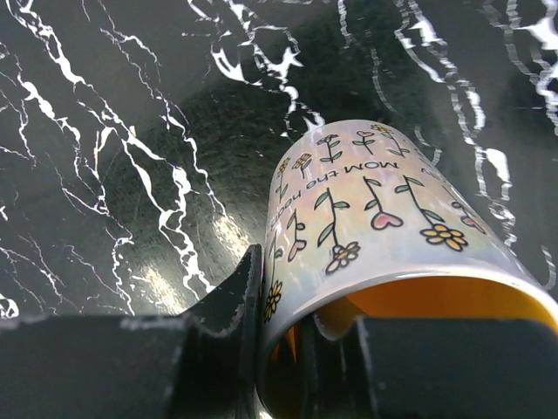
What's the distance from my viewpoint to point <241, 76>, in inches?
Roughly 9.0 inches.

How far is point <168, 23> from point <241, 76>, in inches?
That's roughly 2.3 inches.

Depth of point <191, 174> from the viewer, in inches?
About 10.0 inches.

Is point <168, 23> or point <95, 246> the nearer one?
Point <168, 23>, I think.

Looking at this photo, what's the depth of point <343, 24>, in inches?
About 8.4 inches from the camera.

